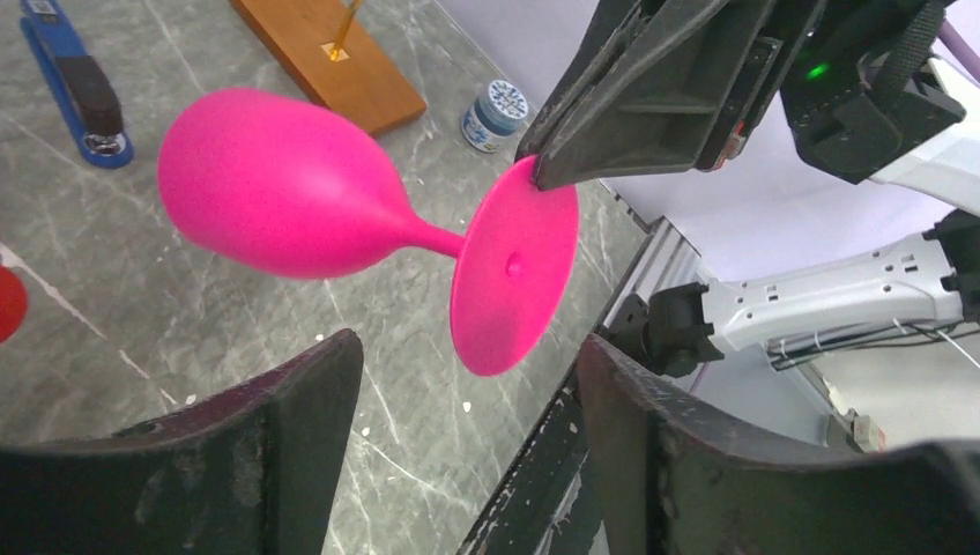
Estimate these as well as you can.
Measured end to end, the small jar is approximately 0.090 m.
